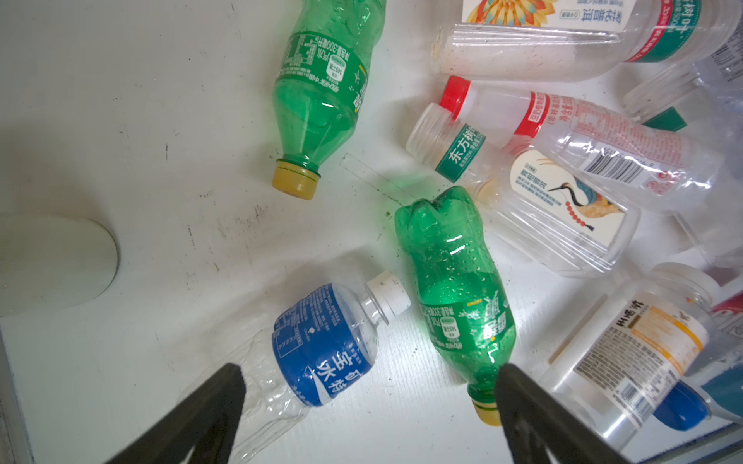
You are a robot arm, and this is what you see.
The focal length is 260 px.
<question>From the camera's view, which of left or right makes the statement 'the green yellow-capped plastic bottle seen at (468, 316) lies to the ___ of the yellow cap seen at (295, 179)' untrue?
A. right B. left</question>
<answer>B</answer>
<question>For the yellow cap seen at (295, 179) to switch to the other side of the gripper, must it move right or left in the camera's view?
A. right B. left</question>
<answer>A</answer>
